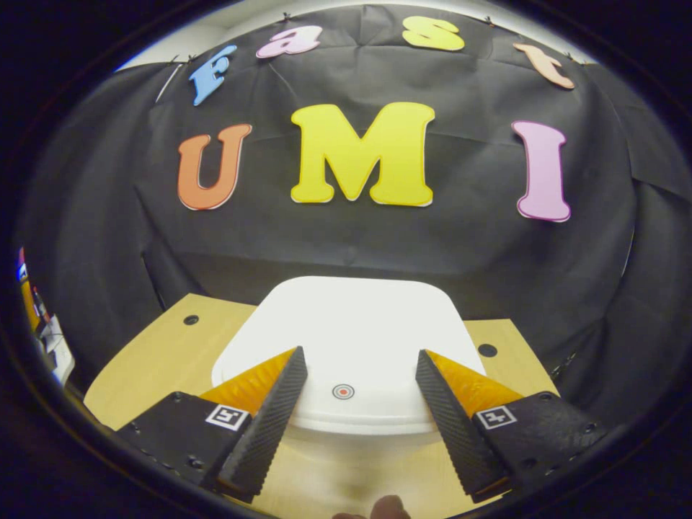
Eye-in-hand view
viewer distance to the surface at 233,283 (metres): 0.67
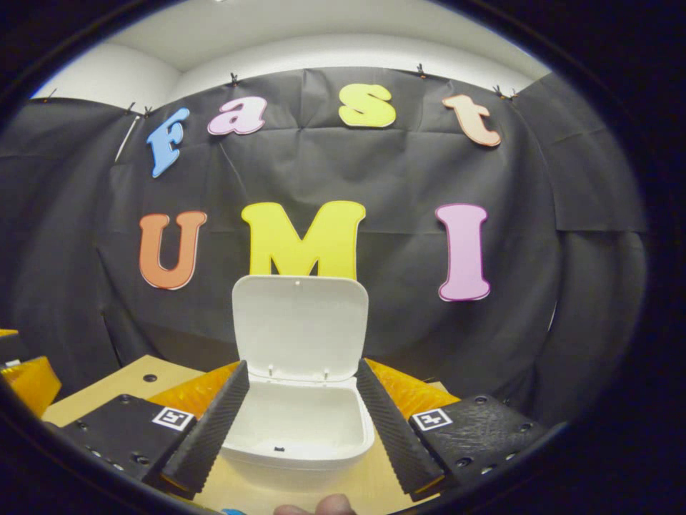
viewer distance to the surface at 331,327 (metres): 0.30
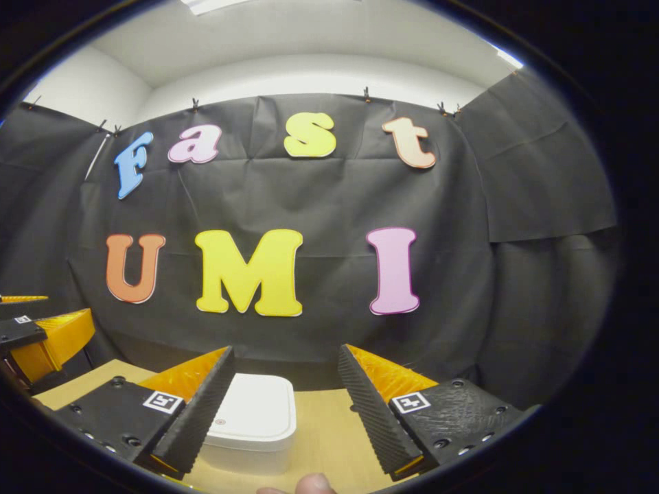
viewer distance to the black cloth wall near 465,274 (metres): 0.66
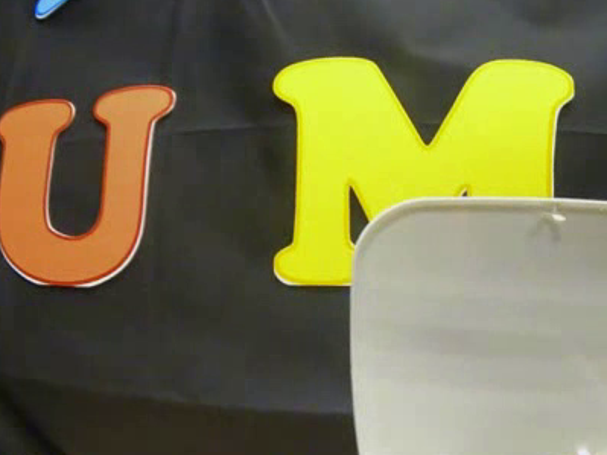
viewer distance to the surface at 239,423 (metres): 0.54
